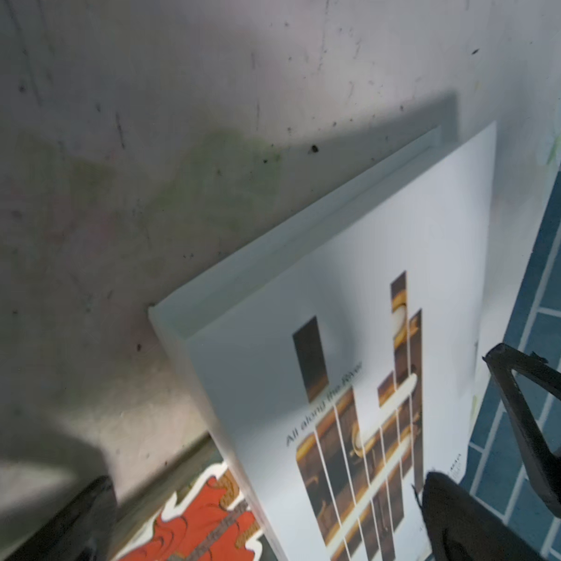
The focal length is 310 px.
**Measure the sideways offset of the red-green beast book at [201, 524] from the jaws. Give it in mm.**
Left 26 millimeters.

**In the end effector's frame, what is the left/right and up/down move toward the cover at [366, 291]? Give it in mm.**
Right 33 millimeters / up 42 millimeters.

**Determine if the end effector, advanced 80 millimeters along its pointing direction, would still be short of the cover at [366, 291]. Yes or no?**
No.

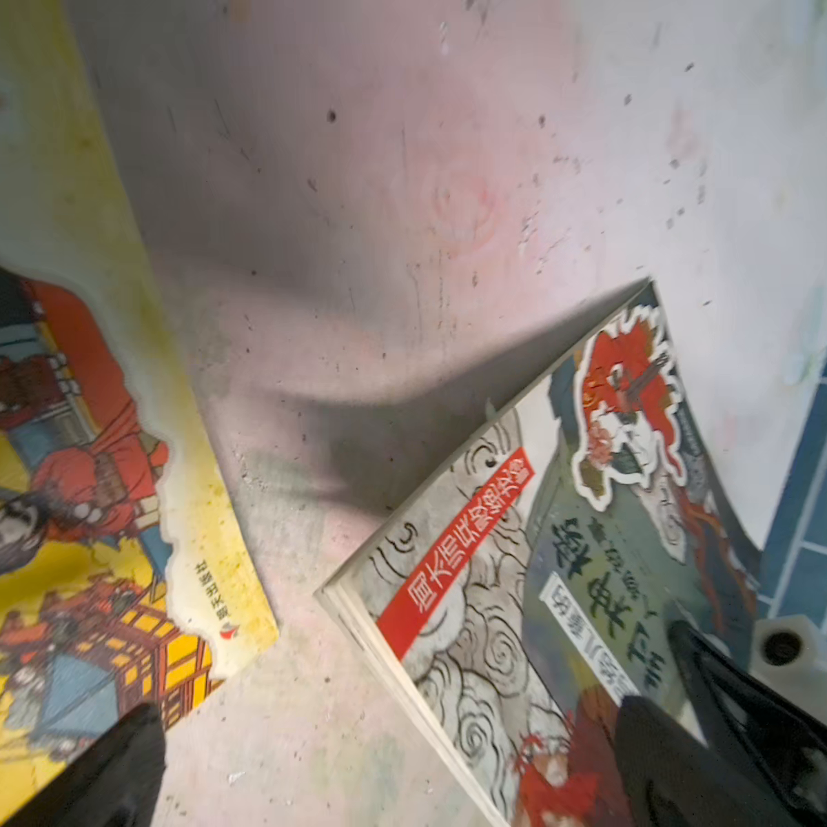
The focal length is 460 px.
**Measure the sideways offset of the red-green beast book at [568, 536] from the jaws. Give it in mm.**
Right 69 millimeters.

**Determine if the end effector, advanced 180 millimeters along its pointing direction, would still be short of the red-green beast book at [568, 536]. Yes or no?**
No.

